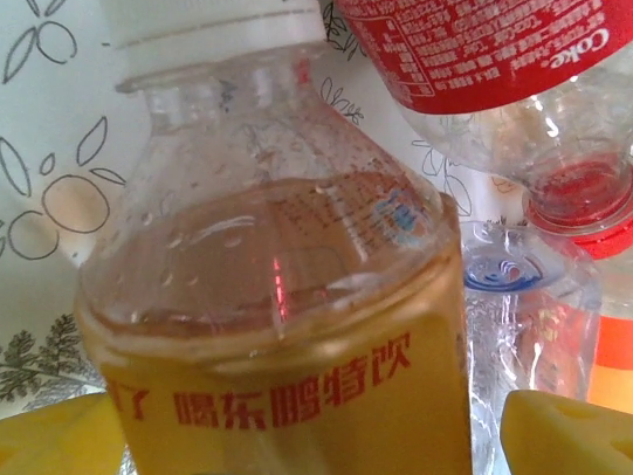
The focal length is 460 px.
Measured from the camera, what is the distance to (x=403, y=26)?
0.274 ft

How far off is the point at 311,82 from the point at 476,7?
0.044 metres

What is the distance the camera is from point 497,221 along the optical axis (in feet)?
0.569

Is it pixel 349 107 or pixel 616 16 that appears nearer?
pixel 616 16

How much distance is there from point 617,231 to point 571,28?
0.077 metres

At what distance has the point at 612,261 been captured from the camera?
0.452ft

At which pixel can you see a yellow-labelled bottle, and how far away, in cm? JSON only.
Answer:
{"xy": [288, 350], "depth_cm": 5.7}

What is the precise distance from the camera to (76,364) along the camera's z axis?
0.324ft

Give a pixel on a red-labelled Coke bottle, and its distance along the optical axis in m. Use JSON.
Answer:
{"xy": [487, 34], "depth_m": 0.077}

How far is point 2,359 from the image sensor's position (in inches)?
3.54

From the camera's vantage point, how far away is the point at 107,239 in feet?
0.296

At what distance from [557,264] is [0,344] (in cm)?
14.3

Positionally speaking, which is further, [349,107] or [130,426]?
[349,107]

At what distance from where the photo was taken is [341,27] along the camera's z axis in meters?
0.113

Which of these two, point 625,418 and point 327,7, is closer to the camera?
point 625,418

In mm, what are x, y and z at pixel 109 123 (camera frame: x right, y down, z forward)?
(-41, -23, 89)

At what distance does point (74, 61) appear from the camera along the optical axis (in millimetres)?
83

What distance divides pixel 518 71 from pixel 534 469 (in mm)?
71

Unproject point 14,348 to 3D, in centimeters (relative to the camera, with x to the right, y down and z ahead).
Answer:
(-6.2, 2.3, 9.1)
